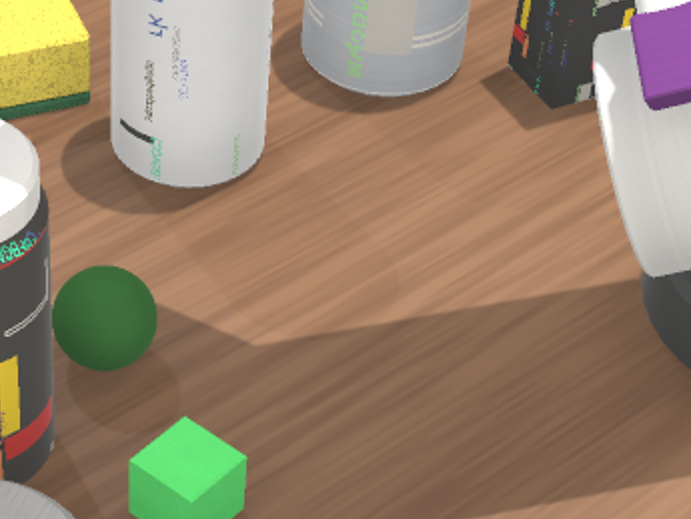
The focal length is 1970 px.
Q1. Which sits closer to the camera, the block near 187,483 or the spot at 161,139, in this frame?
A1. the block near 187,483

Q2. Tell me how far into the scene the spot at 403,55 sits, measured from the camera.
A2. 86.7 cm

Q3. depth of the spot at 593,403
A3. 75.0 cm

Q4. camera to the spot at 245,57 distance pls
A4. 78.9 cm

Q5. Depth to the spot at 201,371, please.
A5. 74.6 cm

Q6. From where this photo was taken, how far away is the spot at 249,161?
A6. 83.0 cm

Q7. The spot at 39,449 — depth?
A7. 68.6 cm

